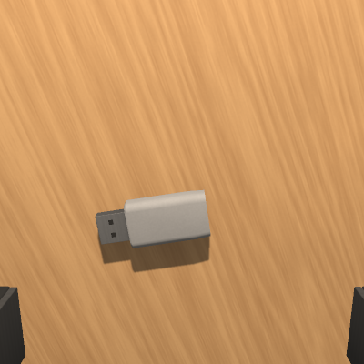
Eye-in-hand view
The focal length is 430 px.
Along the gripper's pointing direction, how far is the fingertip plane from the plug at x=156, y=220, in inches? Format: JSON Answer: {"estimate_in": 2.4}
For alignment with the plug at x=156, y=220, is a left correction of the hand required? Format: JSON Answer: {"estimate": true}
